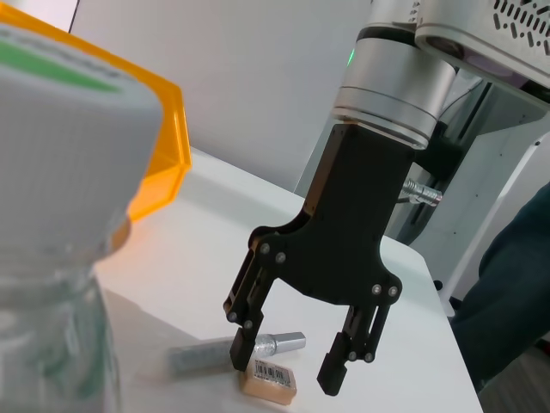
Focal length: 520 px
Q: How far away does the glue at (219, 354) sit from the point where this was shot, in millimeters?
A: The camera is 330 millimeters from the glue at (219, 354).
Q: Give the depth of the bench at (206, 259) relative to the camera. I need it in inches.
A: About 17.6 inches from the camera.
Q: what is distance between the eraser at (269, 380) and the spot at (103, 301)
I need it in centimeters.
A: Just about 11.6 centimeters.
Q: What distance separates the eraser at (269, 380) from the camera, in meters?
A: 0.309 meters from the camera.
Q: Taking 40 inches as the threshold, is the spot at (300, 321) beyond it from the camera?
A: No
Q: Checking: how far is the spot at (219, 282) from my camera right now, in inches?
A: Close to 16.5 inches.
